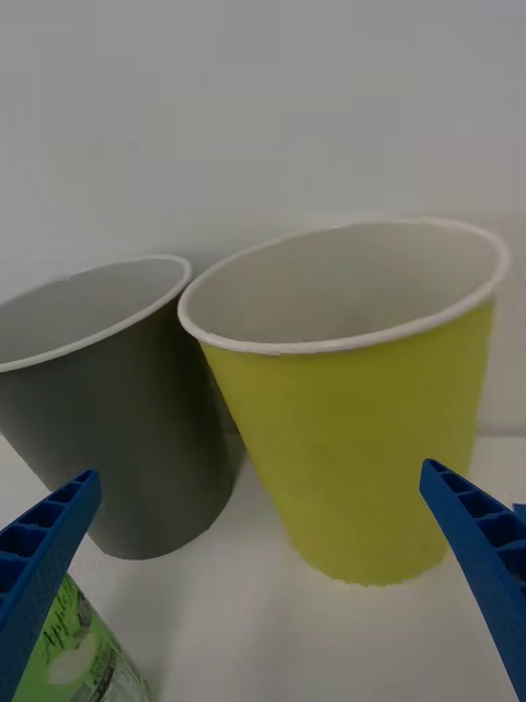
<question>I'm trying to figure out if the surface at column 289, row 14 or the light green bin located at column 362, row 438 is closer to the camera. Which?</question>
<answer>the light green bin located at column 362, row 438</answer>
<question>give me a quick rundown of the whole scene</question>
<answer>A dark gray cup-shaped container and a yellow-green one stand side by side on a white surface against a plain pale wall. A green printed item with apple lettering is partly visible at the lower left. Blue gripper fingers show at the left and right edges.</answer>
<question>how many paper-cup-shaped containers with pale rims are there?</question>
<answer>Two</answer>
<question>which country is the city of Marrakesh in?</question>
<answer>Marrakesh is in Morocco.</answer>
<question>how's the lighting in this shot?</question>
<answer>Rather dim, soft and even</answer>
